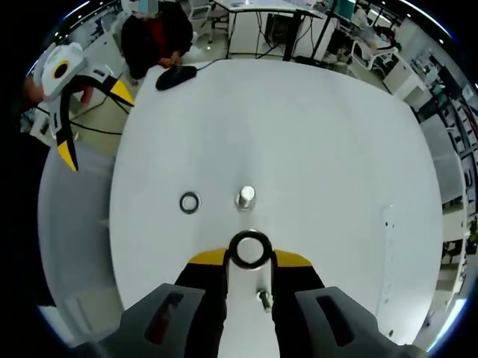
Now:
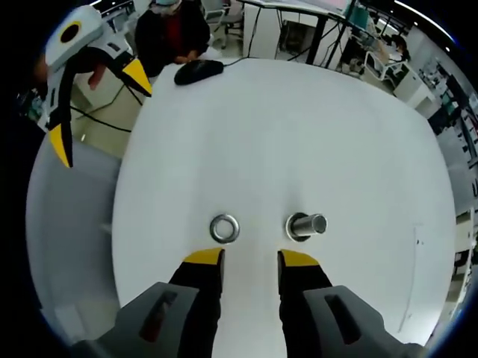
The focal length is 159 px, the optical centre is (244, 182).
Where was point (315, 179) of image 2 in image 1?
[268, 162]
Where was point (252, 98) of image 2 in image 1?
[219, 98]
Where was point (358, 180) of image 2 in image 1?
[312, 162]
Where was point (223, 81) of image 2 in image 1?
[197, 84]
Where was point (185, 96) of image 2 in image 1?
[165, 100]
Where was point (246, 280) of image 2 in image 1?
[211, 244]
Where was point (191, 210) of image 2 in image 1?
[169, 191]
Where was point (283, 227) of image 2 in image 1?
[239, 202]
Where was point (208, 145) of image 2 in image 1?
[181, 140]
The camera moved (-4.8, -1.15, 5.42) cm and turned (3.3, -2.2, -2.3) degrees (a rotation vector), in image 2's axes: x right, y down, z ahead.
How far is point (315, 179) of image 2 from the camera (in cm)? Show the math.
Match in image 1: (268, 162)
Lens distortion: too large to triangulate
Estimated depth ~ 20.6 cm
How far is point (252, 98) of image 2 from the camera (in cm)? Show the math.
Match in image 1: (219, 98)
Lens distortion: too large to triangulate
Estimated depth ~ 25.4 cm
